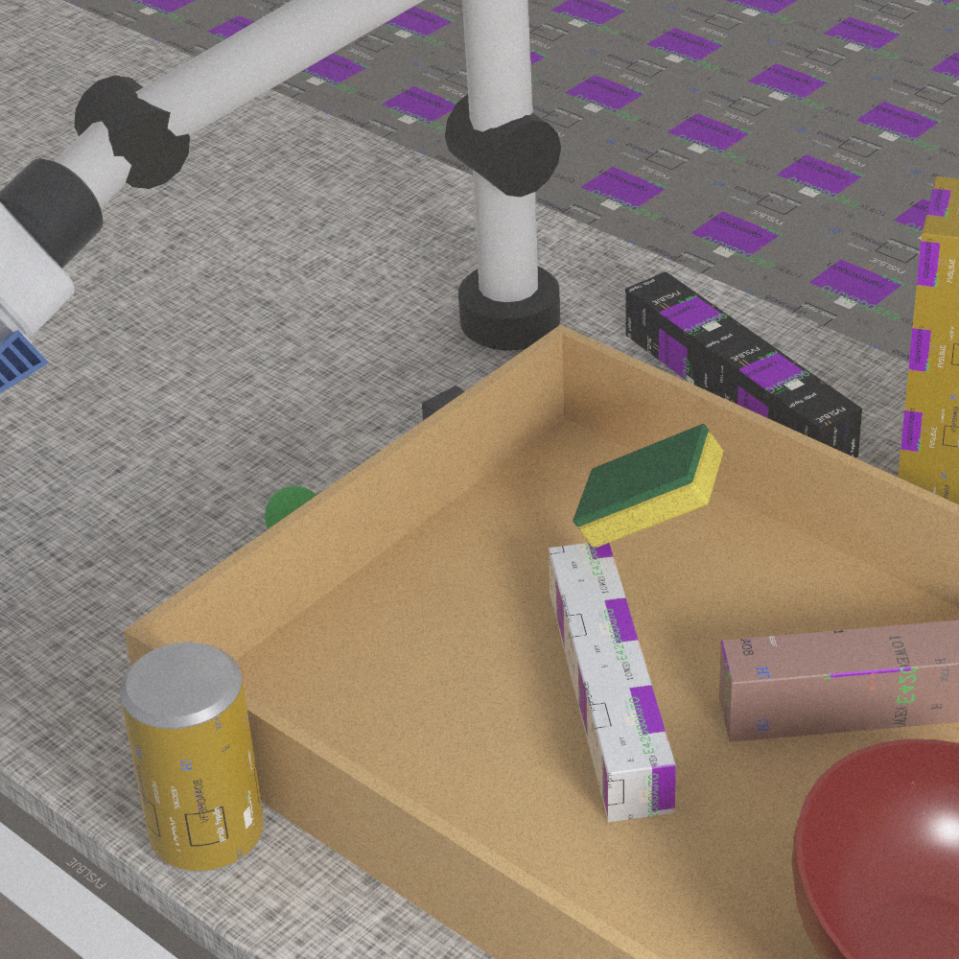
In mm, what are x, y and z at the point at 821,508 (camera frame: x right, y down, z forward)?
(221, 19, 1407)

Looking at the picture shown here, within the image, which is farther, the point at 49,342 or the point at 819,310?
the point at 819,310

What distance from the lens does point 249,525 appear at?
1467 millimetres

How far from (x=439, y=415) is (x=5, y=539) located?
1.006 ft

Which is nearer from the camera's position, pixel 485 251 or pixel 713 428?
pixel 713 428

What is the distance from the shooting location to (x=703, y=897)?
3.915 ft

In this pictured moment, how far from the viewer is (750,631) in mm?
1359

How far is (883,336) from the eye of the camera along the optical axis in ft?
9.482

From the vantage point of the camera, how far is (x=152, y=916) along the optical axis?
2165 millimetres

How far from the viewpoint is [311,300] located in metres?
1.677

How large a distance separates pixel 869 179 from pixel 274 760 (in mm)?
2174

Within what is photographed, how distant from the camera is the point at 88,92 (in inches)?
58.86

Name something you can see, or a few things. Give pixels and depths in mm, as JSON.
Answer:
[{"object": "can", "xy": [193, 756], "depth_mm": 1165}, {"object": "box", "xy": [611, 684], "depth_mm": 1270}]

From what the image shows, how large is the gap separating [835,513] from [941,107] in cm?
210.5

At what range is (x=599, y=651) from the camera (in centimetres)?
129.2

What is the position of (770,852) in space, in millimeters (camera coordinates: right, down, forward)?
(163, 208, 1216)

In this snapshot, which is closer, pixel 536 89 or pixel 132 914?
pixel 132 914

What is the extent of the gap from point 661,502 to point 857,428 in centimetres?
21.4
